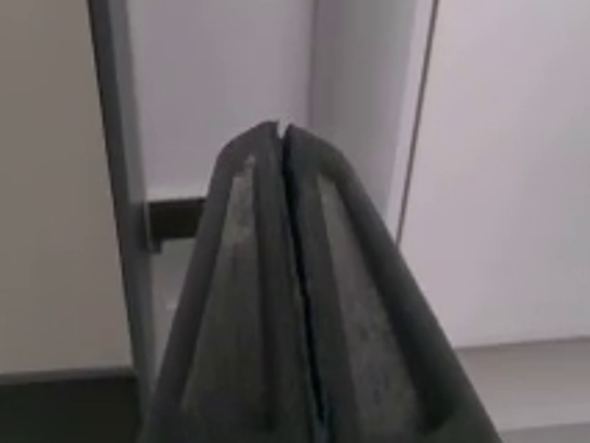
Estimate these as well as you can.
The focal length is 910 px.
Depth comparison between pixel (153,103) and pixel (73,258): which is farther?
Answer: Pixel (153,103).
What's the camera depth reading for pixel (530,150)?
Answer: 56.7 centimeters.
Is pixel (458,123) out past 100 centimeters from the camera?
Answer: No.
How much is the distance from pixel (530,150) to pixel (458,123)?
Answer: 5.4 centimeters.
What's the depth to pixel (516,123)?
Answer: 55.2 centimeters.
Quick one: depth of pixel (59,347)?
Answer: 61.8 centimeters.
